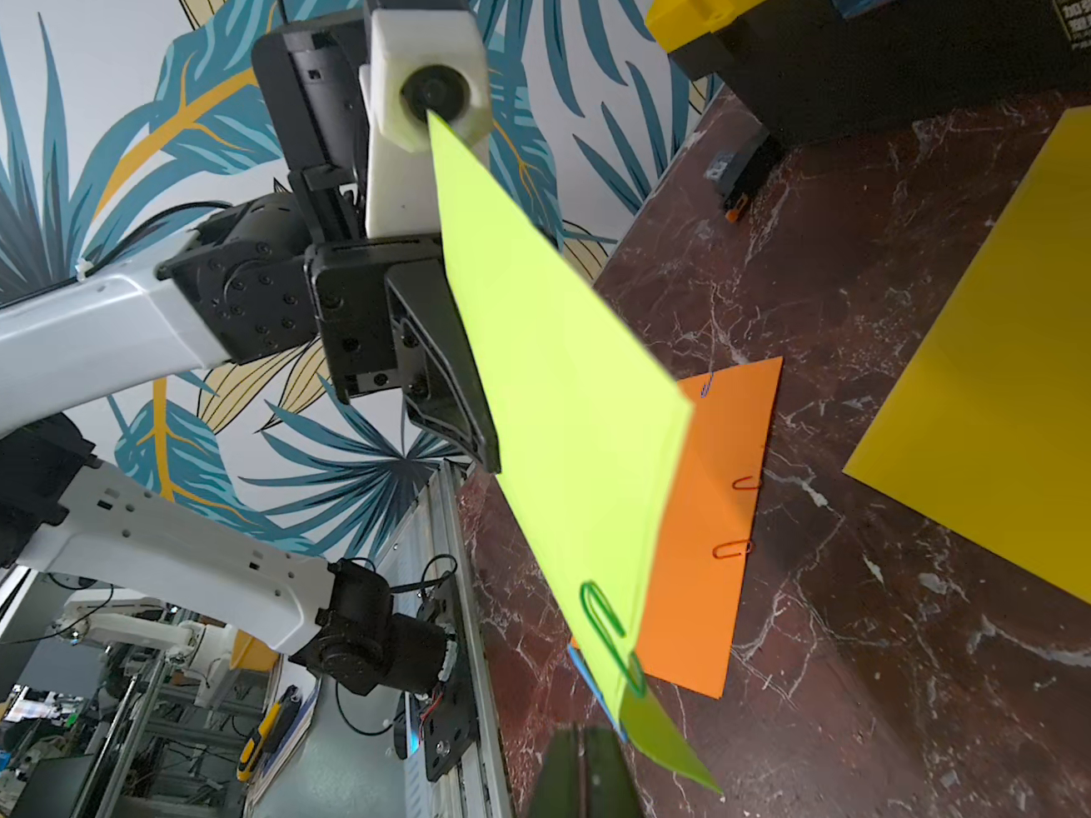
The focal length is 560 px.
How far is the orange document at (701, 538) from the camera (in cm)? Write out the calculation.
Actual size ≈ 21.0 cm
Edges: (676, 683), (731, 367)
Size in the image = √((731 - 676)² + (683 - 367)²) = 321 px
Distance from the camera = focal length × actual size / size in the image = 560 × 21.0 / 321 = 36.6 cm
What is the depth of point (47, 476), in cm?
35.8
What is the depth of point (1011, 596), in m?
0.23
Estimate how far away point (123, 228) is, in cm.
58.9
